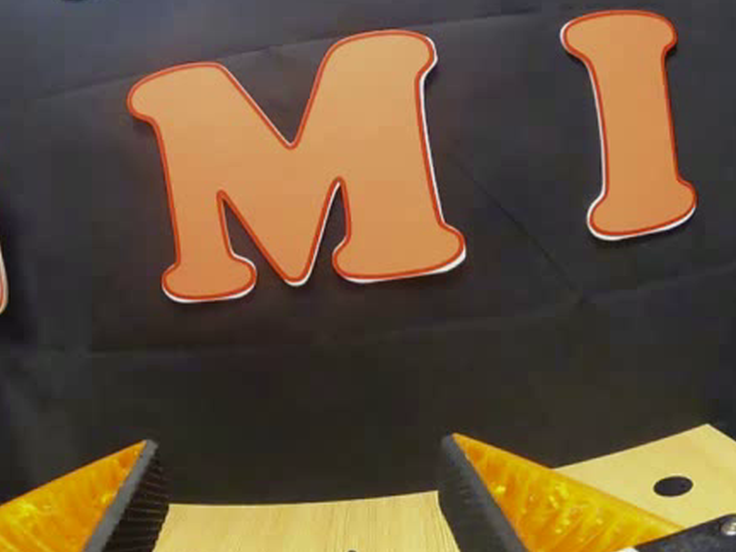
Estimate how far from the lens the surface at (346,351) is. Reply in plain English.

Its depth is about 69.1cm.

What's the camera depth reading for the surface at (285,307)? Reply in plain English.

Depth: 67.7cm.

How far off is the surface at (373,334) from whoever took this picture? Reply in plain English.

Around 68.5cm.

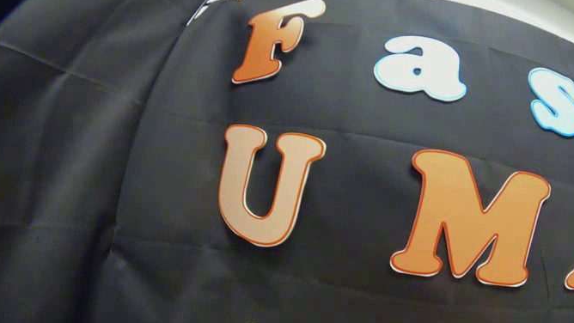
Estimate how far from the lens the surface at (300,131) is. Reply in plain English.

Its depth is about 51.5cm.

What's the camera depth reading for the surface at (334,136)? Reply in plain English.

Depth: 49.8cm.

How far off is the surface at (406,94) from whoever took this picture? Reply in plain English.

Around 48.2cm.

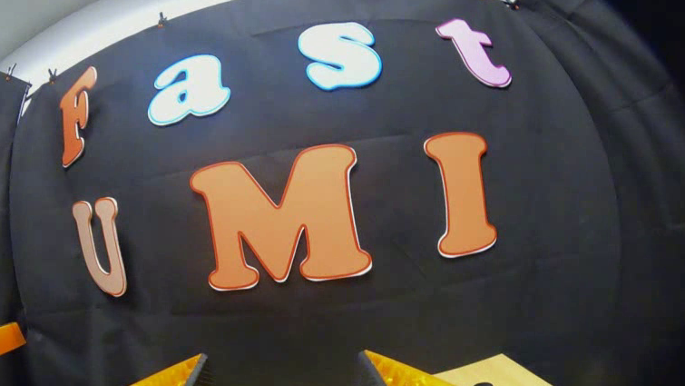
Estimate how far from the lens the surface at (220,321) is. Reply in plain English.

Its depth is about 59.7cm.

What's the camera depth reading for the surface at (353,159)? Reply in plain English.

Depth: 65.7cm.

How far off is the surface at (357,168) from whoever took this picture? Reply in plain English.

Around 65.8cm.

